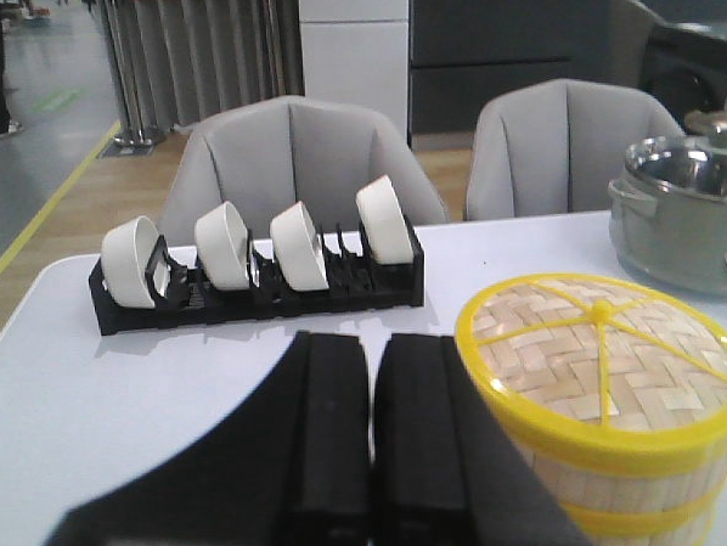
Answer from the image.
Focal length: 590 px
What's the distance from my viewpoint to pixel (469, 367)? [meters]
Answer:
That's 0.46 m.
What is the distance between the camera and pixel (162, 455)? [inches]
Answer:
I'd say 23 in.
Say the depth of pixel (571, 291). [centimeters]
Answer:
I'd estimate 52 cm.
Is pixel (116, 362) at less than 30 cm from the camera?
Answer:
no
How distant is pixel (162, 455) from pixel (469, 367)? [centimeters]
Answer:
That's roughly 31 cm.
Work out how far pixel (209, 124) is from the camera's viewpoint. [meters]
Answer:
Pixel (209, 124) sits about 1.05 m away.
